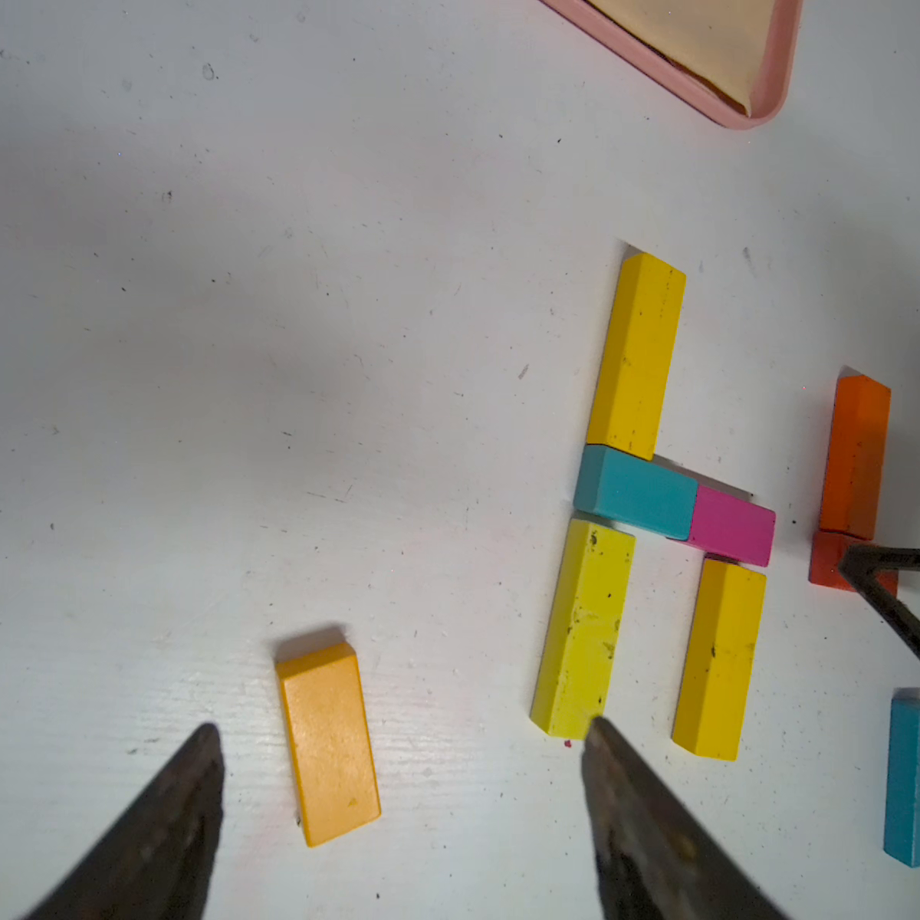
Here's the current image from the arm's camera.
| the amber block separation from fingertips | 11 cm |
